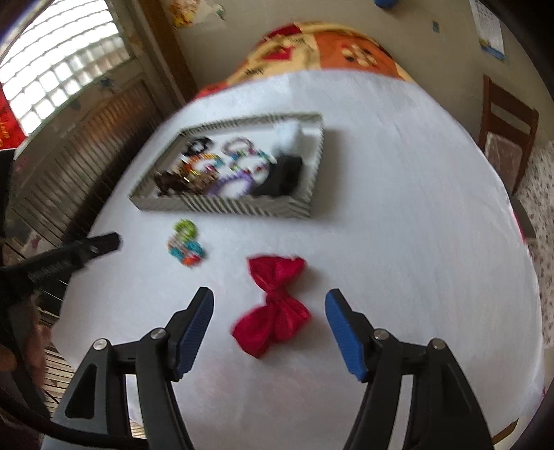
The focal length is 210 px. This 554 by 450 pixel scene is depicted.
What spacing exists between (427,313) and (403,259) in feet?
0.23

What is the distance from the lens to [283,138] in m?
0.31

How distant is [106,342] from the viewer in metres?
0.06

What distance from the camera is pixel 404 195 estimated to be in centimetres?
24.6

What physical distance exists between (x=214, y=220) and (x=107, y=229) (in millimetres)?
275

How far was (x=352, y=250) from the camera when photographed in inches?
8.85

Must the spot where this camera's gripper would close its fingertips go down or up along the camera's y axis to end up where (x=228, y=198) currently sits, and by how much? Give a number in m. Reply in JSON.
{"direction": "up", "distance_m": 0.084}

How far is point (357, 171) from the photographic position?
286mm

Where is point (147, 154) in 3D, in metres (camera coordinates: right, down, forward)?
(-0.328, -0.223, 0.483)

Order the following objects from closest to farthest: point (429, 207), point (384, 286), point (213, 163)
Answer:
point (384, 286) < point (429, 207) < point (213, 163)

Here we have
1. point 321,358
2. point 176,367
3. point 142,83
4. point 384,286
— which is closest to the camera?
point 176,367

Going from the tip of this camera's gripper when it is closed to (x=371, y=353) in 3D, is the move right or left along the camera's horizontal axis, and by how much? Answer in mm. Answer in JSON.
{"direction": "right", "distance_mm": 39}

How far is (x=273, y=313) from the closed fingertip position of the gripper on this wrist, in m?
0.07

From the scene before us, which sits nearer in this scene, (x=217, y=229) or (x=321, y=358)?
(x=321, y=358)

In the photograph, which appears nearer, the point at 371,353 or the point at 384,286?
the point at 371,353

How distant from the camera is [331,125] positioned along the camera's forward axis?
36.3cm

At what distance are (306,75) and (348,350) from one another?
21.59 inches

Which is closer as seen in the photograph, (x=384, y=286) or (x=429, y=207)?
(x=384, y=286)

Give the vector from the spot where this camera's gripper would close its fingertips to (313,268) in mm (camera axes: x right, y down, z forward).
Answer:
(49, -2, 95)

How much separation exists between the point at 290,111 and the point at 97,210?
1.927 ft

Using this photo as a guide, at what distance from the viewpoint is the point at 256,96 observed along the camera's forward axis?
435 mm

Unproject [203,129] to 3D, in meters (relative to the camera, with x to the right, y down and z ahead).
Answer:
(-0.148, -0.244, 0.429)

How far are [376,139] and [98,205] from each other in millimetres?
720

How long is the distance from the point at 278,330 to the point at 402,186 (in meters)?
0.25

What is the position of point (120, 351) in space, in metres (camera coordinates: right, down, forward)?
(-0.062, 0.049, 0.064)

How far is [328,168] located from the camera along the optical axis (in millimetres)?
301

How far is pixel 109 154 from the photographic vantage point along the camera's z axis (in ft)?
1.60
